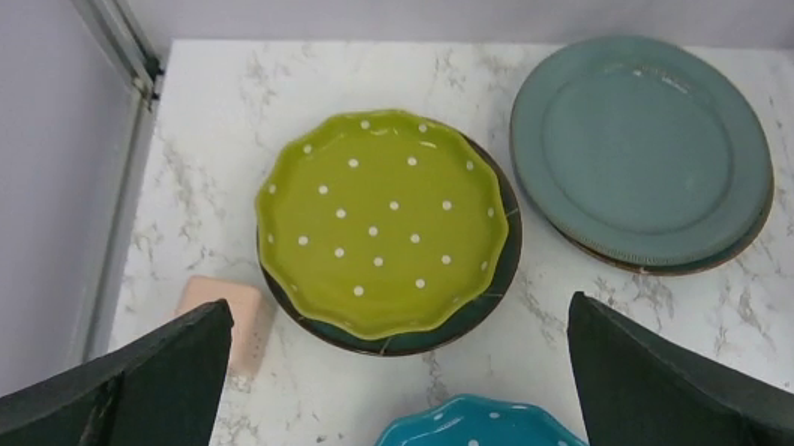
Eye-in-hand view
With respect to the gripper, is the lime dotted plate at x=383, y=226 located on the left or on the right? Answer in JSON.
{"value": "left"}
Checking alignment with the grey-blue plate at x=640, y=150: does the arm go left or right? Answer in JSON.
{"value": "right"}
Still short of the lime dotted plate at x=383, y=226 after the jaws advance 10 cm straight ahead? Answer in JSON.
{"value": true}
